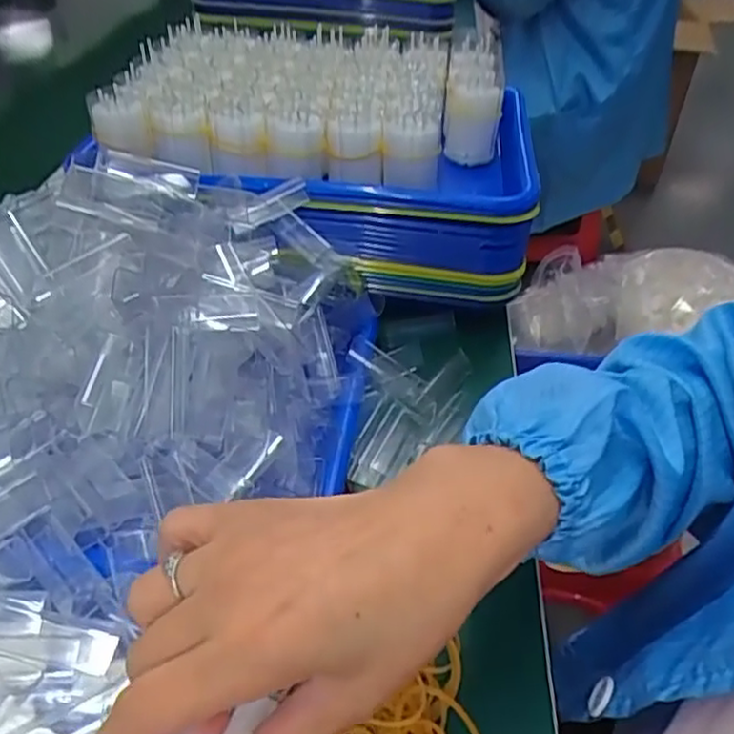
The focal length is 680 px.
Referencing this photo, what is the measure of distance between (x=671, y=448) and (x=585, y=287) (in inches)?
50.56

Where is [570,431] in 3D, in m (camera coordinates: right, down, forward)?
(0.079, 0.025, 0.266)

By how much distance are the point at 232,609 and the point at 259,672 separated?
2.0cm

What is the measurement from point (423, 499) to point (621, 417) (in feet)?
0.318

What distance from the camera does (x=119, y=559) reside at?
1.004 feet

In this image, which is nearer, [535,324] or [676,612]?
[676,612]

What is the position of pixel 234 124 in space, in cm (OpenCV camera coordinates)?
(-9.0, -16.5, 46.3)

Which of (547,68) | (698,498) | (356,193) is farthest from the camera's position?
(547,68)

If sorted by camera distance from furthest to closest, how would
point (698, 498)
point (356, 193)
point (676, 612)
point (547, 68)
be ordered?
point (547, 68)
point (356, 193)
point (676, 612)
point (698, 498)

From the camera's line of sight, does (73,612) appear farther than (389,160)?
No

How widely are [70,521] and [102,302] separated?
11.1cm

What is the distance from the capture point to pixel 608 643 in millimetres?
430

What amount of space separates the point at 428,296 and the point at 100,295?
231 mm

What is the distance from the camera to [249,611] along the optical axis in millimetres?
208

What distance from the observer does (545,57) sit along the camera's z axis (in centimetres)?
151.6

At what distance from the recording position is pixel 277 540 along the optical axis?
0.751 feet

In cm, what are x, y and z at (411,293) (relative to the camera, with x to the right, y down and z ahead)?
(3.2, -5.3, 49.1)

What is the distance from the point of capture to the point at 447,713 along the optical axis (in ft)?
0.977

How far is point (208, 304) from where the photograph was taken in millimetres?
356

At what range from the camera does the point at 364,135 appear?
0.461 m

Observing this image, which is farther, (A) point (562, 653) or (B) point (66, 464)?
(A) point (562, 653)

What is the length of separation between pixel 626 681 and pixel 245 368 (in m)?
0.237

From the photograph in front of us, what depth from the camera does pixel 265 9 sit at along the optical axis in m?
0.894
